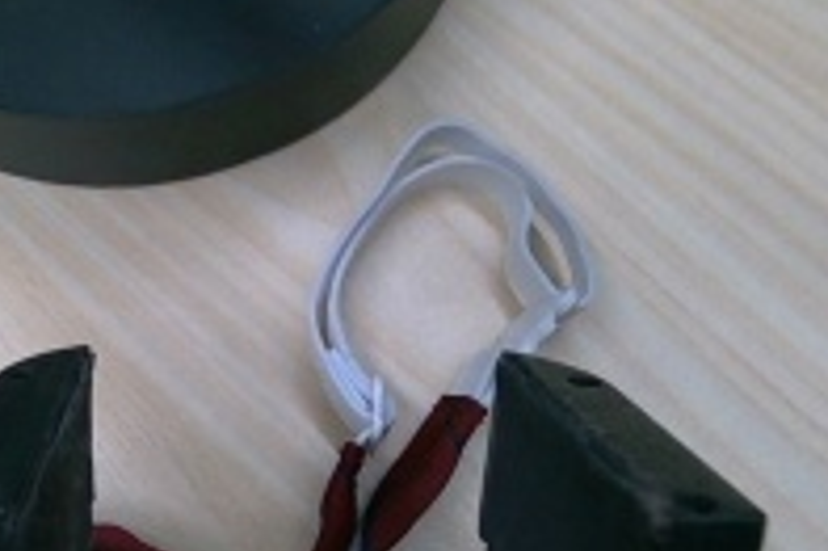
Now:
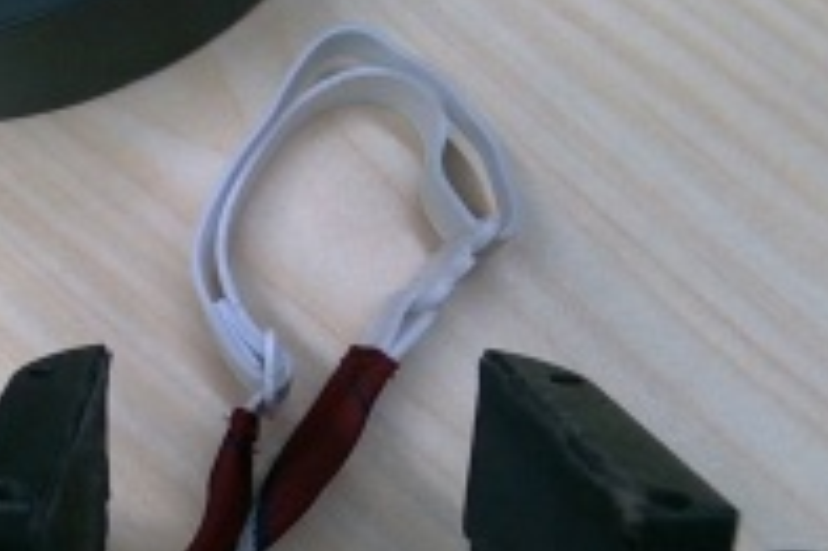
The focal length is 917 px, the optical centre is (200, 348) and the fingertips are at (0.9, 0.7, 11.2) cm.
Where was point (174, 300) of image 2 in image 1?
[286, 350]
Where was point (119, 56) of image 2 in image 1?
[244, 137]
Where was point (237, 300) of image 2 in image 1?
[348, 350]
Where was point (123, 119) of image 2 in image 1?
[244, 191]
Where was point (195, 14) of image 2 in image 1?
[313, 104]
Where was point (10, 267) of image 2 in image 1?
[141, 313]
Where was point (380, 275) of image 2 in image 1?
[467, 336]
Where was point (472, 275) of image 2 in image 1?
[553, 338]
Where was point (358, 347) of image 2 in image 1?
[450, 396]
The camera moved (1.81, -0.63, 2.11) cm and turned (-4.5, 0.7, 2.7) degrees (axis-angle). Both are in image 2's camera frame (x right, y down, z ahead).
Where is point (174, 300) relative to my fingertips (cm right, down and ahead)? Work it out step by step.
Match in image 1: (286, 350)
Lens distortion: small
With the camera's turn undone = (286, 350) rotated by (4.5, -0.7, -2.7) degrees = (273, 274)
Disparity in x = 273 - 174 = 99 px
Pixels from centre = 273 - 200 = 73 px
Depth = (focal length * move right - pixels from centre * move ahead) / disparity = (917 * 1.81 - 73 * 2.11) / 99 = (1659.77 - 154.03) / 99 = 1505.74 / 99 = 15.2 cm
Right of the camera = (x - centre x) * depth / focal length = (174 - 200) * 15.2 / 917 = -0.4 cm
Down from the camera = (y - centre y) * depth / focal length = (300 - 348) * 15.2 / 917 = -0.8 cm
Offset = (right, down, depth) - fingertips = (-0.4, -0.8, 15.2) - (0.9, 0.7, 11.2) = (-1.3, -1.5, 4.0) cm
Would closing now pinch that exact spot? no
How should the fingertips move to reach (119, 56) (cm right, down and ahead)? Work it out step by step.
Match in image 1: (244, 137)
Lens distortion: small
With the camera's turn undone = (244, 137) rotated by (4.5, -0.7, -2.7) degrees = (222, 58)
Disparity in x = 222 - 119 = 103 px
Pixels from centre = 222 - 200 = 22 px
Depth = (focal length * move right - pixels from centre * move ahead) / disparity = (917 * 1.81 - 22 * 2.11) / 103 = (1659.77 - 46.42) / 103 = 1613.35 / 103 = 15.7 cm
Right of the camera = (x - centre x) * depth / focal length = (119 - 200) * 15.7 / 917 = -1.4 cm
Down from the camera = (y - centre y) * depth / focal length = (56 - 348) * 15.7 / 917 = -5.0 cm
Offset = (right, down, depth) - fingertips = (-1.4, -5.0, 15.7) - (0.9, 0.7, 11.2) = (-2.3, -5.7, 4.5) cm
Would closing now pinch that exact spot? no
